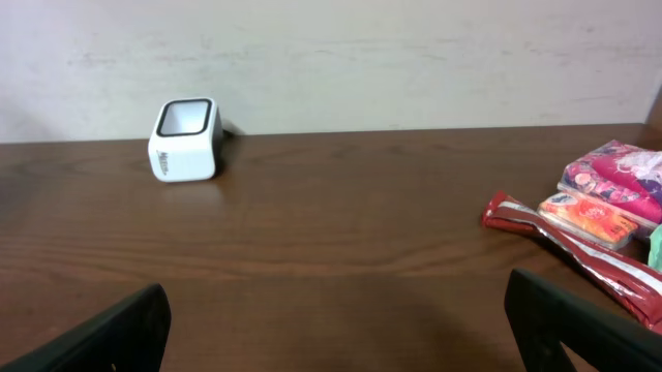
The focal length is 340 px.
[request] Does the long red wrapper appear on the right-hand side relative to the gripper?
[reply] Yes.
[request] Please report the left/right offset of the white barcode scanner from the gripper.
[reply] Probably 19.7 cm left.
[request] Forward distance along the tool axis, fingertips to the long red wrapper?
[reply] 14.7 cm forward.
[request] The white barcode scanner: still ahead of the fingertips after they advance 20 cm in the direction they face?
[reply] Yes.
